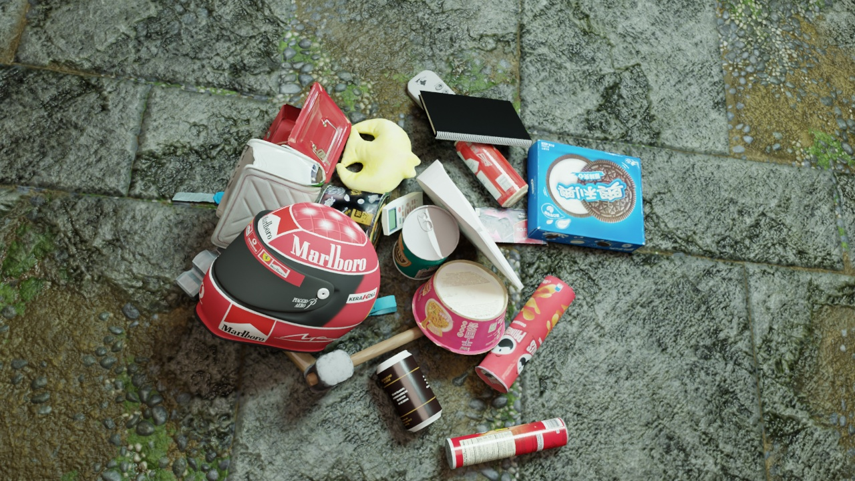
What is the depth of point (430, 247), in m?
1.07
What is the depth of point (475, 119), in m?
1.23
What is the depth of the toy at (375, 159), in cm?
119.9
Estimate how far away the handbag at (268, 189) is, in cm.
105.6
